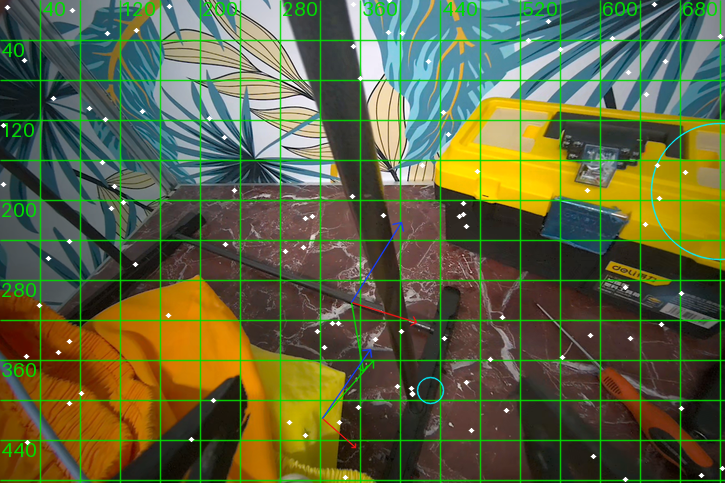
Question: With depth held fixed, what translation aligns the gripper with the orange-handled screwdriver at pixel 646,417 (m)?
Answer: right: 0.268 metres, then down: 0.189 metres

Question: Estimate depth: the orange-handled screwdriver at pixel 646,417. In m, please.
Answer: 0.276 metres

